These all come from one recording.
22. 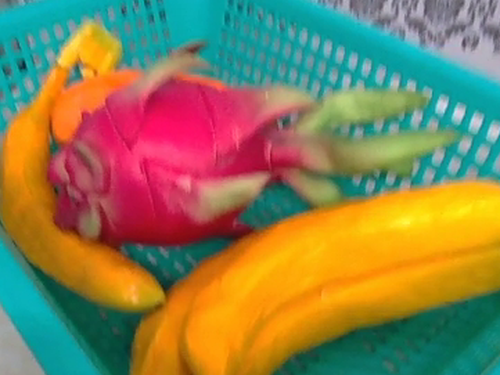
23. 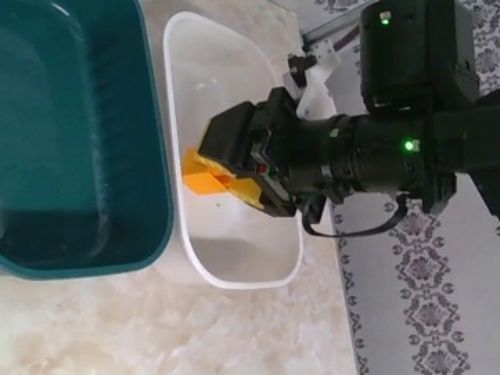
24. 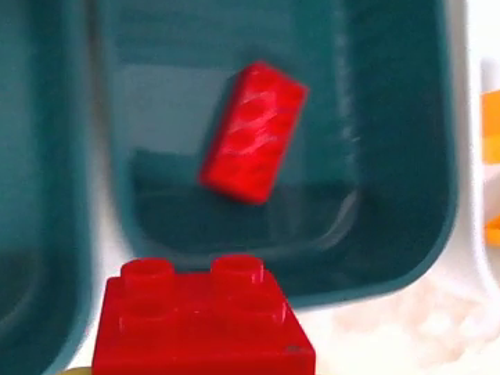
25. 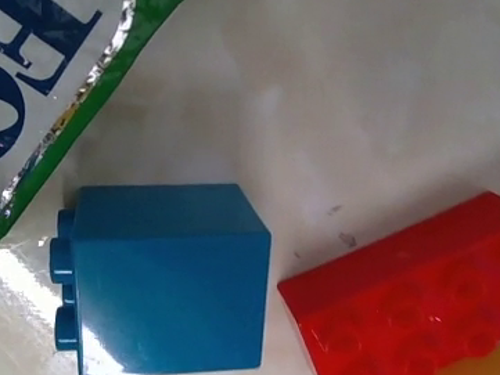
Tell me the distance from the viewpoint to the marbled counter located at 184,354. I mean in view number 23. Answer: 46.4 cm
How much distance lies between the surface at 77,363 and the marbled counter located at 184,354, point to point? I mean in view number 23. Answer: 11.0 cm
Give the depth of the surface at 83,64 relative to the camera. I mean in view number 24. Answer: 19.3 cm
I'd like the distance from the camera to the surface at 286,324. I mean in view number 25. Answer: 15.1 cm
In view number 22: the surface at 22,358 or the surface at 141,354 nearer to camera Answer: the surface at 141,354
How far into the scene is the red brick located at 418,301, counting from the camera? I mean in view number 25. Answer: 13.4 cm
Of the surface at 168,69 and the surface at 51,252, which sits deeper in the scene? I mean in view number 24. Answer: the surface at 168,69
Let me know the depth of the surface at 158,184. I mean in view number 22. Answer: 27.3 cm
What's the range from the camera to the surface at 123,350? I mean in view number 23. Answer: 41.5 cm
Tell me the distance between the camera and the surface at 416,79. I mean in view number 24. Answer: 27.9 cm
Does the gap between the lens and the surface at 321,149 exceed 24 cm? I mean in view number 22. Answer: yes
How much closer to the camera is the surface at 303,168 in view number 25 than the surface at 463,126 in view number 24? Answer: 13.3 cm
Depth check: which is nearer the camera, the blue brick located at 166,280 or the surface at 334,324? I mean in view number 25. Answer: the blue brick located at 166,280
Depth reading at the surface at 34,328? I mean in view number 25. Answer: 13.4 cm
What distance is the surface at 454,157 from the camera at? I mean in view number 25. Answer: 14.6 cm
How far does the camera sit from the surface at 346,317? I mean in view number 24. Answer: 31.3 cm
